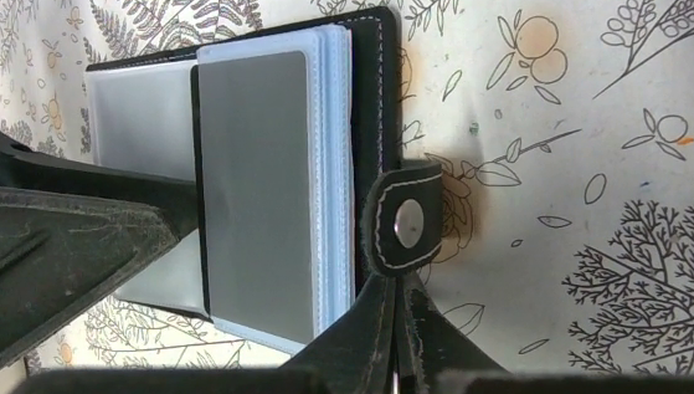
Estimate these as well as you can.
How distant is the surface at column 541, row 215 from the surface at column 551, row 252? about 0.9 centimetres
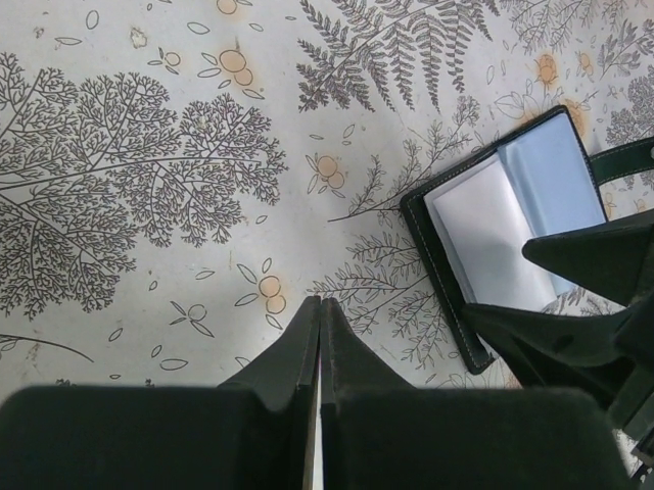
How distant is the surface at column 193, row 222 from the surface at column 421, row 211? about 11.0 centimetres
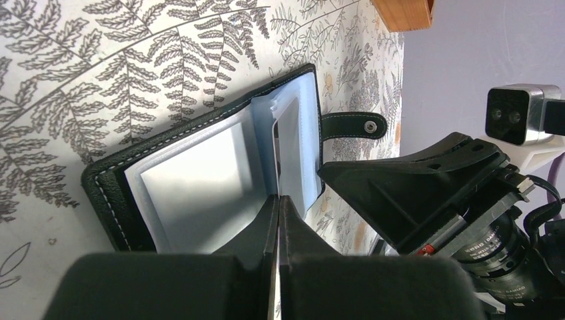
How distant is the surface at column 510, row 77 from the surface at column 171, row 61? about 54.9 centimetres
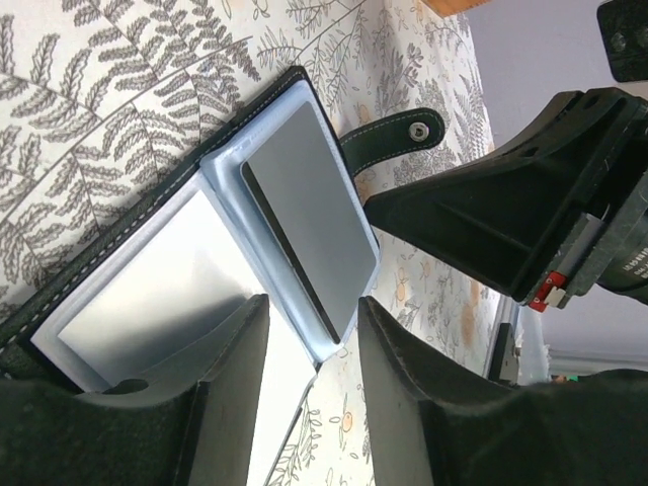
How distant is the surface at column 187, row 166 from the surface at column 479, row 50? about 48.8 centimetres
